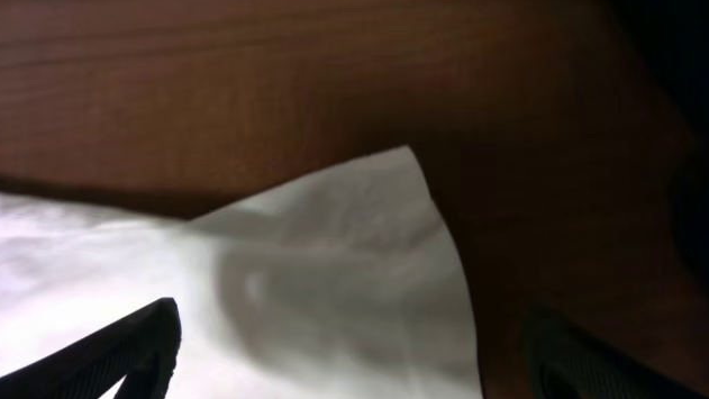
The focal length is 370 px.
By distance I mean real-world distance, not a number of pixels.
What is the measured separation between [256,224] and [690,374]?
0.14m

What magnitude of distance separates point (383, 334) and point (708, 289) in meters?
0.09

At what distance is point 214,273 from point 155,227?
3.2cm

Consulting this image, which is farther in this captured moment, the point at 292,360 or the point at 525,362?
the point at 292,360

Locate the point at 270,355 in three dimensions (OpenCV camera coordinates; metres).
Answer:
(-0.028, 0.053, 0.122)

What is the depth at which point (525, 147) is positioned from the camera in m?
0.12

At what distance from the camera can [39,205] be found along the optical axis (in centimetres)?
15.1

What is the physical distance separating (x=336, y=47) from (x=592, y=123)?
0.09m

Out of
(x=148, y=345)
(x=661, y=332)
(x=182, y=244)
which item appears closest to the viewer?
(x=148, y=345)

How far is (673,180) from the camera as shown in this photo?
0.360 feet

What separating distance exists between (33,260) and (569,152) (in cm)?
19.9

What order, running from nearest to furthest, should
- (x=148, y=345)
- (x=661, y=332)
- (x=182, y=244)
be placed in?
(x=148, y=345), (x=661, y=332), (x=182, y=244)

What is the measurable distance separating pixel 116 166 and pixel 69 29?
0.236 ft

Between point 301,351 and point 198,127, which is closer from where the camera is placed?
point 301,351

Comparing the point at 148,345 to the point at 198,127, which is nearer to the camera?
the point at 148,345

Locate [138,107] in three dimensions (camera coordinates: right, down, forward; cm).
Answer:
(-9.0, -3.8, 14.9)

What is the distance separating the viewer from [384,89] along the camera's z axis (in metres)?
0.13

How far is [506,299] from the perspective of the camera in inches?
4.54

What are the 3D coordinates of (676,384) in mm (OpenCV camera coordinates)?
(53, 30, 60)

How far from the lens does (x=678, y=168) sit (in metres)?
0.11

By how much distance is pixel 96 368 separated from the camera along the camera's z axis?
2.53 inches

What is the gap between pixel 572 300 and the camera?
11.2 centimetres

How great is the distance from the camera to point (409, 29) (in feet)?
0.43
